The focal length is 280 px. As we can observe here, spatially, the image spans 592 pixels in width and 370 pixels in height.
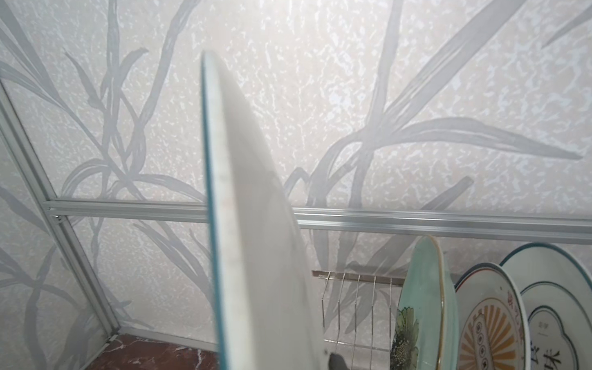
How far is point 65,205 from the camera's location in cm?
68.4

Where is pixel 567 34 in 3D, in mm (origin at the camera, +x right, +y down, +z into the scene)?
(331, -169, 334)

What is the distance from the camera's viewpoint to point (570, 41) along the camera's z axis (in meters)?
0.335

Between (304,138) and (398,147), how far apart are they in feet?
0.510

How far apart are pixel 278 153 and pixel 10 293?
70.9 centimetres

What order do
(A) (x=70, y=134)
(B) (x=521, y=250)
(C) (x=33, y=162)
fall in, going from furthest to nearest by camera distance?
(C) (x=33, y=162) > (A) (x=70, y=134) > (B) (x=521, y=250)

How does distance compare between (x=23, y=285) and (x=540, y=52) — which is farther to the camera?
(x=23, y=285)

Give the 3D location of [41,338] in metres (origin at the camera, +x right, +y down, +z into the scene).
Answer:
(-0.645, 0.366, 0.701)

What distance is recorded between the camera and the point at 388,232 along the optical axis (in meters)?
0.454

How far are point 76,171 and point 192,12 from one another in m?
0.462

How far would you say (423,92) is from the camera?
40.3 centimetres

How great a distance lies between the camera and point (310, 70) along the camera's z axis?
0.443 meters

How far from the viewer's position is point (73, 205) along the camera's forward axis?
0.674m

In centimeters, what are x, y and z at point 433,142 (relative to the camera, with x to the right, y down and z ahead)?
(21.3, -6.0, 42.1)

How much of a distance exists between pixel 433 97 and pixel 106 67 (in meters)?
0.578

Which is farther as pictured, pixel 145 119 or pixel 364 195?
pixel 145 119

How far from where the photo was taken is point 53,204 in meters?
0.693

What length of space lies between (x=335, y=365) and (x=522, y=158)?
45.2 centimetres

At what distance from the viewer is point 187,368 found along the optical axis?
67.6cm

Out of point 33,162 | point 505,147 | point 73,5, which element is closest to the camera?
point 505,147

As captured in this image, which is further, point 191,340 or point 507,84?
point 191,340

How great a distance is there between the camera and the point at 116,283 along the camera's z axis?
79.2 cm

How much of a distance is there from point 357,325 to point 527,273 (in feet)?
1.301
